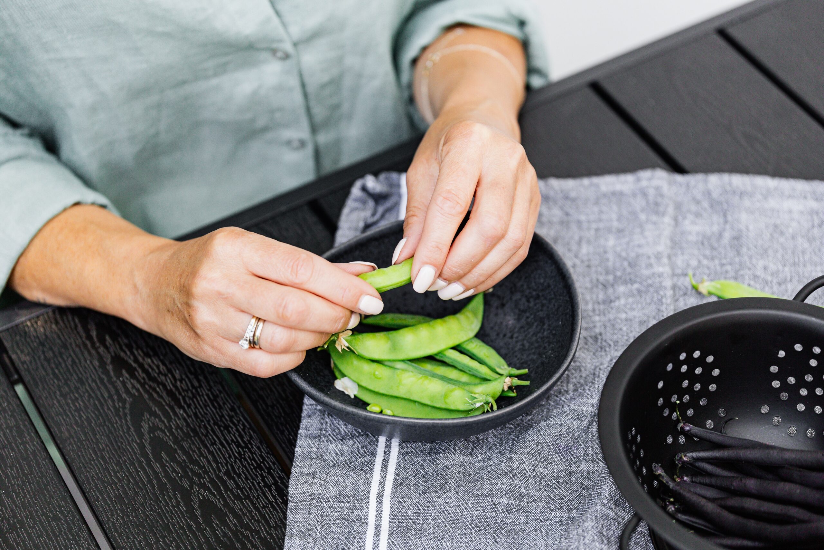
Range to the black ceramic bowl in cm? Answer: around 58.4 cm
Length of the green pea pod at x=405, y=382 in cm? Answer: around 10.0 cm
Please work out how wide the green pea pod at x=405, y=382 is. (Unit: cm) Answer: around 2.3 cm
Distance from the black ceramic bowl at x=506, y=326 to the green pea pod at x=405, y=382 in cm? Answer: around 9.3 cm
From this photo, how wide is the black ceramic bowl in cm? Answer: around 17.6 cm
